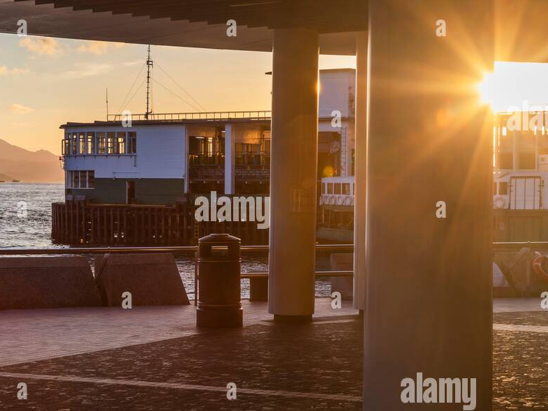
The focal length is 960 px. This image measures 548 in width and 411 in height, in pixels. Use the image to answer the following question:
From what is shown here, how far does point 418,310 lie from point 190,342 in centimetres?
695

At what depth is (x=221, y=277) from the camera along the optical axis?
559 inches

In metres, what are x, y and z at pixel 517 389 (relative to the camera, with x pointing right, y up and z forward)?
(2.39, -1.81, 9.51)

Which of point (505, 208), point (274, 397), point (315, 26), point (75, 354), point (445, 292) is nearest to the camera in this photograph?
point (445, 292)

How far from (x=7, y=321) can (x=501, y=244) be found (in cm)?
991

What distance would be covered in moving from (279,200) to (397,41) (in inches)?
354

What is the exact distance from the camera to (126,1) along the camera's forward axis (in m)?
13.2

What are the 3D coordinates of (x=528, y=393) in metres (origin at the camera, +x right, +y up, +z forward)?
(2.44, -1.81, 9.28)

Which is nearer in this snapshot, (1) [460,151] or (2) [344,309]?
(1) [460,151]

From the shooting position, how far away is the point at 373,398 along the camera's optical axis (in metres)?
6.23

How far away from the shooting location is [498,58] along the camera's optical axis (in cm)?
1862

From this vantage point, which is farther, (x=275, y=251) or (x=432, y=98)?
(x=275, y=251)

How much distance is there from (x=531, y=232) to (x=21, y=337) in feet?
200

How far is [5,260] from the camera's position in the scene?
1654 centimetres

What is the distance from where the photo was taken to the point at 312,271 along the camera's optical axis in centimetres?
1521

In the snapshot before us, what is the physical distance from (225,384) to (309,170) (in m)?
5.96

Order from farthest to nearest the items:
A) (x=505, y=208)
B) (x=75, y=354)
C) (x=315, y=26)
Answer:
(x=505, y=208), (x=315, y=26), (x=75, y=354)

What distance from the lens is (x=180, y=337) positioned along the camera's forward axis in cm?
1309

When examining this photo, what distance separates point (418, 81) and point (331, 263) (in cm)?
1474

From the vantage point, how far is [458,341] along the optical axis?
6066mm

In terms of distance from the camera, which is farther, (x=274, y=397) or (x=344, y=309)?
(x=344, y=309)

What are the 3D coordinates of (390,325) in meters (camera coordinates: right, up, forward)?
(0.74, -0.77, 6.15)

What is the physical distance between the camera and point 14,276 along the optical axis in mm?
16411
